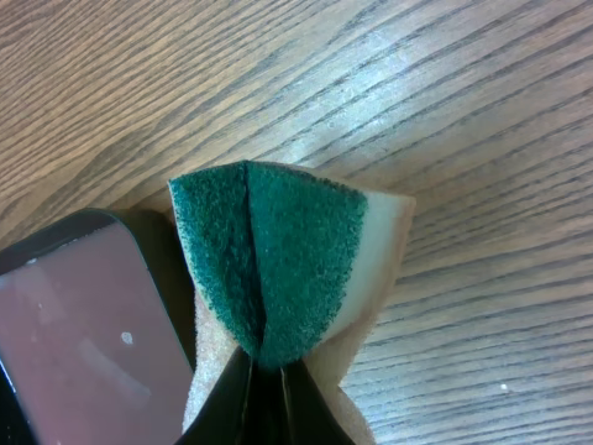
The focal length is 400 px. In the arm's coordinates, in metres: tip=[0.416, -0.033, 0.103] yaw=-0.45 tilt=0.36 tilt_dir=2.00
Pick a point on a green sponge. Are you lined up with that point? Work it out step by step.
Green sponge: pixel (269, 220)
Where the gripper would land: (263, 368)
Gap right in the image ~ 0.002 m
Gap up in the image ~ 0.035 m
Image right, in the arm's axes = (cos(yaw), sin(yaw)) = (cos(-0.45), sin(-0.45)) = (0.900, -0.435)
Image up, in the arm's axes = (-sin(yaw), cos(yaw)) = (0.435, 0.900)
Move = gap right * image right + gap up * image up = 0.002 * (0.900, -0.435) + 0.035 * (0.435, 0.900) = (0.017, 0.031) m
New position = tip + move = (0.416, -0.033) + (0.017, 0.031) = (0.433, -0.002) m
Length of the move = sqrt(0.017**2 + 0.031**2) = 0.035 m
Lined up (within 0.02 m)? 0.035 >= 0.02, so no
